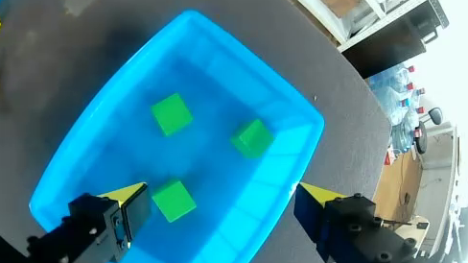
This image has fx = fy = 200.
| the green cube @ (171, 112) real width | 2.9cm |
